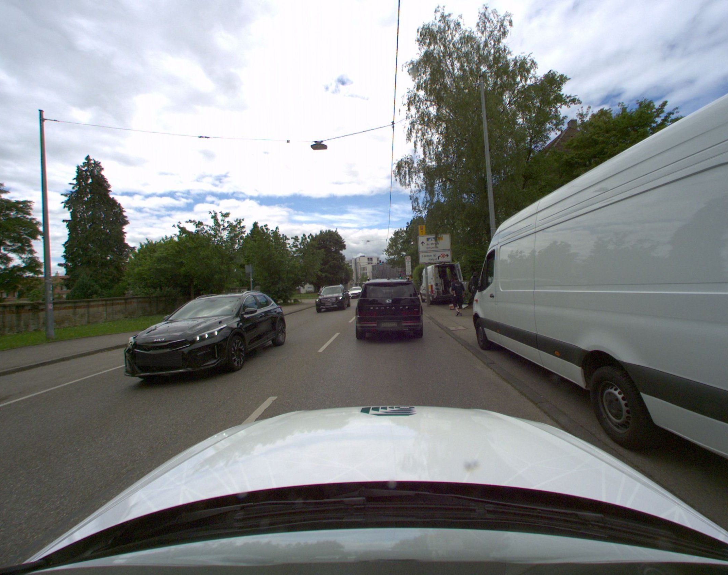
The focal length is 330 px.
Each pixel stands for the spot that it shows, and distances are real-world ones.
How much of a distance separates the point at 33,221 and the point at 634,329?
56.1 meters

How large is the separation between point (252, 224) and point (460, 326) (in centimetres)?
4567

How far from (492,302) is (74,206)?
54513mm

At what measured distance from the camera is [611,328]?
277 centimetres

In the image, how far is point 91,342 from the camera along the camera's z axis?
1204 centimetres

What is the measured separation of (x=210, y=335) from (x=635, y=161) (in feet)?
21.4

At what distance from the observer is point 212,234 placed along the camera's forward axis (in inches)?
804

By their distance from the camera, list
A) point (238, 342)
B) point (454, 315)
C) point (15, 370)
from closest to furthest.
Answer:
point (238, 342), point (15, 370), point (454, 315)

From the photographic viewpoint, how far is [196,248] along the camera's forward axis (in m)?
19.2

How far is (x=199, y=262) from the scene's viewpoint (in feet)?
66.0

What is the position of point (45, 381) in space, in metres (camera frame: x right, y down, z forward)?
(-6.47, 1.89, 7.17)

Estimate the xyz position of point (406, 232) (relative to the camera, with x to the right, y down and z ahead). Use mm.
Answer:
(8064, -10047, 60731)

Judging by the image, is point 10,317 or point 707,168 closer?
point 707,168

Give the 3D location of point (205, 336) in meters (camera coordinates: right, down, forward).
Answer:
(-2.87, 0.89, 6.21)

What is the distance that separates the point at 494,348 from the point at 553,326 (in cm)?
338

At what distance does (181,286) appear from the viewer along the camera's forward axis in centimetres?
2741

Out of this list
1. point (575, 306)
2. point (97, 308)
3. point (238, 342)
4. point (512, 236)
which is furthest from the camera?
point (97, 308)

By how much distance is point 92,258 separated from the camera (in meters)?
43.0

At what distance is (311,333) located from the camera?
1081 cm

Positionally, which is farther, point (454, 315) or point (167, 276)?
point (167, 276)

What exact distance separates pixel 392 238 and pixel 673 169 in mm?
59430

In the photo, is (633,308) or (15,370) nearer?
(633,308)

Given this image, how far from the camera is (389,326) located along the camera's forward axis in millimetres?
8452
